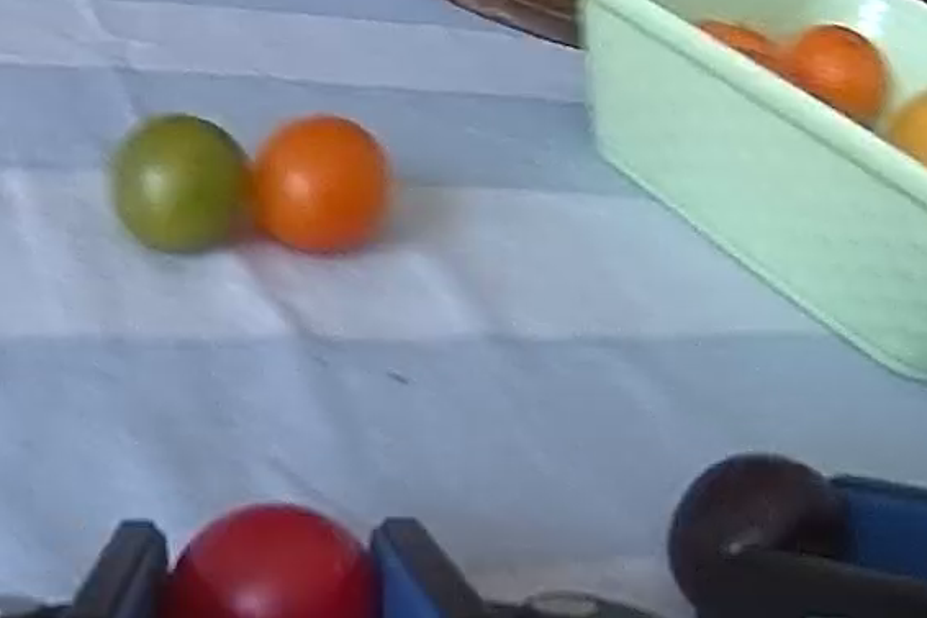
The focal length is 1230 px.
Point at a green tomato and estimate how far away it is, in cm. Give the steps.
Position in the image: (177, 171)
Endpoints: (178, 113), (178, 251)
Span in pixels = 251 - 113 = 138 px
Actual span ~ 2.8 cm
Distance from the camera = focal length * actual span / span in pixels = 1230 * 2.8 / 138 = 25.0 cm
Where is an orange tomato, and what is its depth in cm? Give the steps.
Position in the image: (323, 179)
Endpoints: (321, 115), (321, 251)
Span in pixels = 251 - 115 = 136 px
Actual span ~ 2.9 cm
Distance from the camera = focal length * actual span / span in pixels = 1230 * 2.9 / 136 = 26.2 cm
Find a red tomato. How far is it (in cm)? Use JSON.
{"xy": [269, 600], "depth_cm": 13.8}
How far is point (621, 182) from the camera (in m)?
0.332
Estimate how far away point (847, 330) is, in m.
0.281
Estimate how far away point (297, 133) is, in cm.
25.8
